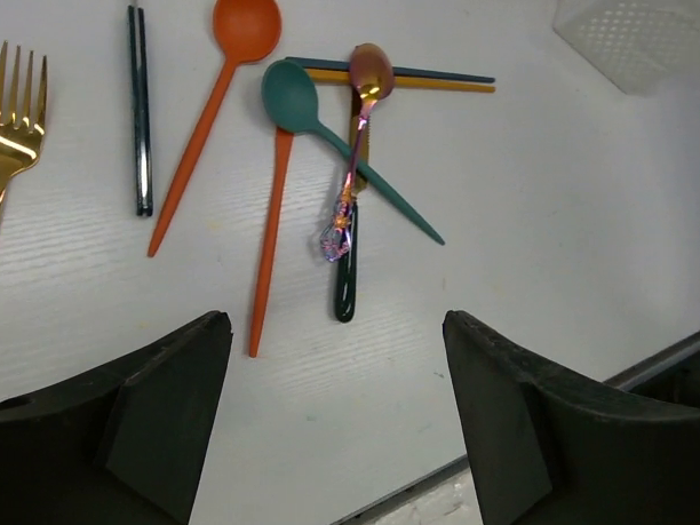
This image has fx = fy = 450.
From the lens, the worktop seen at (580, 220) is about 42.1 centimetres away.
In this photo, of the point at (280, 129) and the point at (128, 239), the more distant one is the point at (280, 129).
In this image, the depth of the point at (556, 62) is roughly 41.8 centimetres.
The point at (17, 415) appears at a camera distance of 6.6 centimetres.
